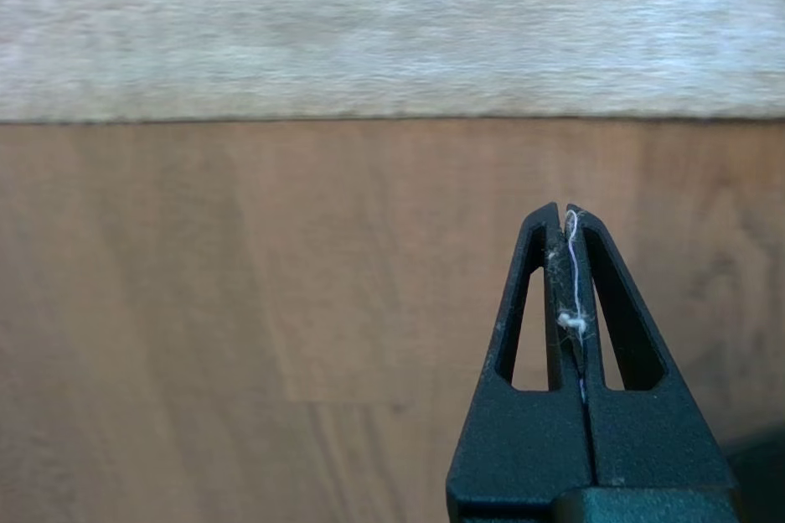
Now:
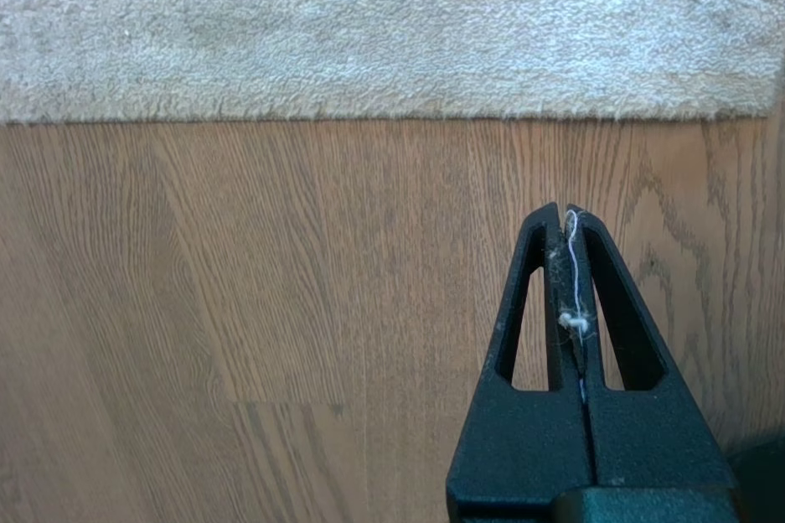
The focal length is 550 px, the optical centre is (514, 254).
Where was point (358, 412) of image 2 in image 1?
[420, 412]
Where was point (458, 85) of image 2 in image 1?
[543, 84]
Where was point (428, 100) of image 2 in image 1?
[511, 99]
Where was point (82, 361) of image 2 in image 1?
[143, 361]
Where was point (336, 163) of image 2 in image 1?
[412, 162]
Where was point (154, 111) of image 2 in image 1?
[231, 110]
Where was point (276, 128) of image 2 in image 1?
[354, 127]
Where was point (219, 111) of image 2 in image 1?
[298, 110]
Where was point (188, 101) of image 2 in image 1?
[266, 100]
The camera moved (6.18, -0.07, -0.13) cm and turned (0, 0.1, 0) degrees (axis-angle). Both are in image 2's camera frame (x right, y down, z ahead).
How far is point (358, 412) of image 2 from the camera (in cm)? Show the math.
In image 1: (420, 412)
Lens distortion: small
Without the rotation = (420, 412) rotated by (0, -0.1, 0) degrees = (419, 412)
Shift in x = 419 - 358 = 61 px
Pixels from centre = 419 - 514 = -95 px
Depth = (focal length * move right - pixels from centre * move ahead) / shift = (550 * 6.18 - (-95) * (-0.13)) / 61 = (3399 - 12.35) / 61 = 3386.65 / 61 = 55.5 cm
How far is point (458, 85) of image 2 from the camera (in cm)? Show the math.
In image 1: (543, 84)
Lens distortion: small
Without the rotation = (543, 84) rotated by (0, -0.1, 0) degrees = (542, 84)
Shift in x = 542 - 458 = 84 px
Pixels from centre = 542 - 514 = 28 px
Depth = (focal length * move right - pixels from centre * move ahead) / shift = (550 * 6.18 - 28 * (-0.13)) / 84 = (3399 - (-3.64)) / 84 = 3402.64 / 84 = 40.5 cm
